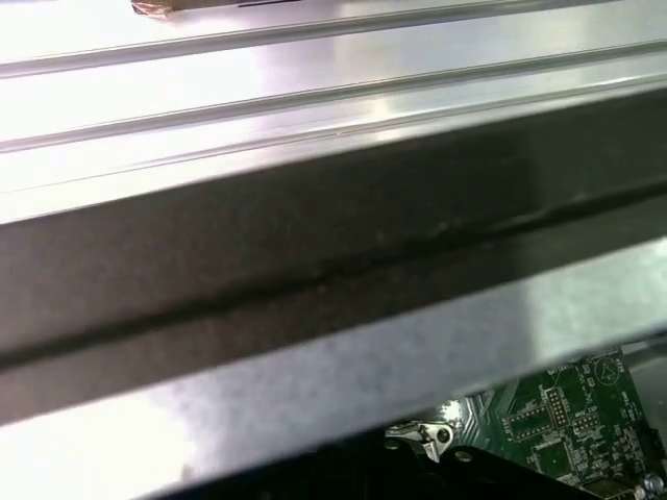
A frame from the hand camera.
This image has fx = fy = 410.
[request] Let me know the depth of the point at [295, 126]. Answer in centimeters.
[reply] 21.4 centimeters
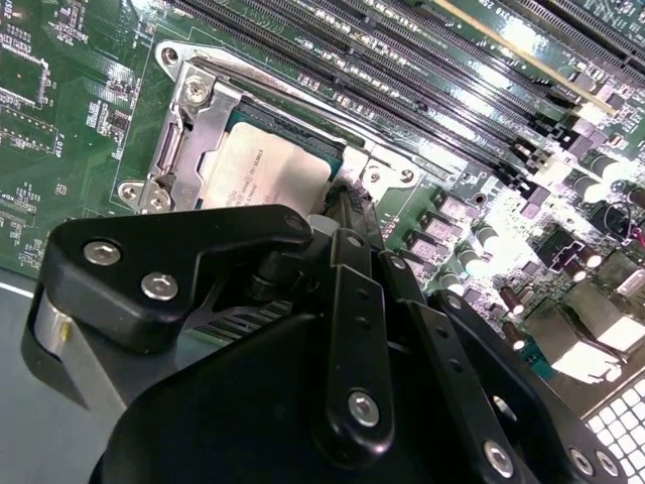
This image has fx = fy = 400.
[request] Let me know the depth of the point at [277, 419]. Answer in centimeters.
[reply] 6.4 centimeters
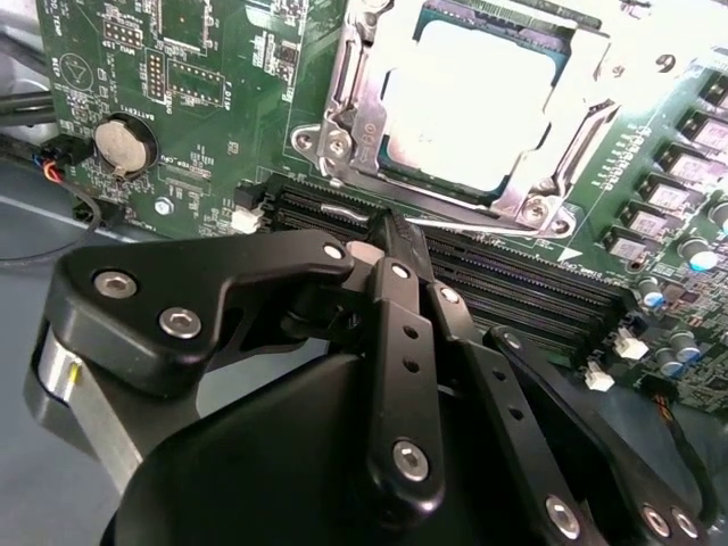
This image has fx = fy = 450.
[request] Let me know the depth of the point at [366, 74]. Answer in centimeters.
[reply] 13.5 centimeters
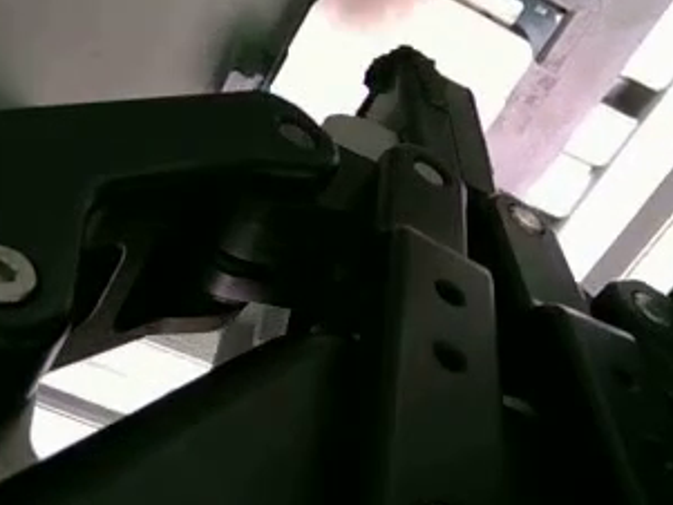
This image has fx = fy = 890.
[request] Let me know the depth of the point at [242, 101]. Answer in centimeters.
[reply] 11.6 centimeters
